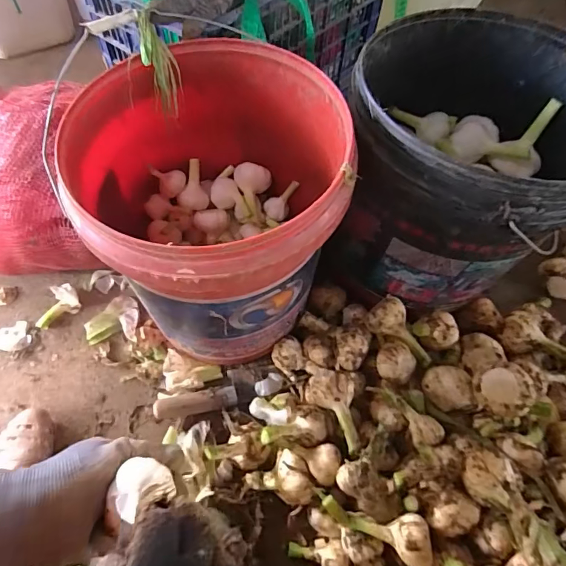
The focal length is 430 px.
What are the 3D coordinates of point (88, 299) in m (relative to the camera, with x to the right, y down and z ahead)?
(-0.342, 0.025, 0.720)

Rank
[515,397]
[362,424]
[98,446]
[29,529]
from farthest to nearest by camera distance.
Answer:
[362,424] → [515,397] → [98,446] → [29,529]

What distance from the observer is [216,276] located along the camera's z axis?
37.2 cm

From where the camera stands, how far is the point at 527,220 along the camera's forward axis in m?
0.438

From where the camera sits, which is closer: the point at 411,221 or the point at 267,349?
the point at 411,221

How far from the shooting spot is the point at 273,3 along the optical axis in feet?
1.778

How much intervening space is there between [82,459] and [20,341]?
1.502 feet

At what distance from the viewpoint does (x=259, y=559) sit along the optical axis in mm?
580

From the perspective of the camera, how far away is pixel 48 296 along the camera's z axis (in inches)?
28.13

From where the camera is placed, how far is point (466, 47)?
0.567m

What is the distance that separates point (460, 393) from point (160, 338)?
43.0 centimetres

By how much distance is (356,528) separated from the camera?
1.767 feet

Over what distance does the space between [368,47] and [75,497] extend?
0.530 meters

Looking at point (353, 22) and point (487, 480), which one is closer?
point (487, 480)

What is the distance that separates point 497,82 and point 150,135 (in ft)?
1.601

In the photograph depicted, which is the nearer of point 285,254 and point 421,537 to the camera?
point 285,254

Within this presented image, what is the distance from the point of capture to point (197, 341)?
0.583 metres

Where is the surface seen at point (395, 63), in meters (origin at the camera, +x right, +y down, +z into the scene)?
(0.165, -0.331, 0.619)

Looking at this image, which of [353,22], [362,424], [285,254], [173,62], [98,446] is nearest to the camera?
[98,446]

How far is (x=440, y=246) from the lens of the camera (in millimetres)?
517

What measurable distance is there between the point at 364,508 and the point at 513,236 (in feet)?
1.187

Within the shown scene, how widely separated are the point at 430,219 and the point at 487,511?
0.323 meters

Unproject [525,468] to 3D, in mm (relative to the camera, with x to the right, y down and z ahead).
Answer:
(255, 191, 535)
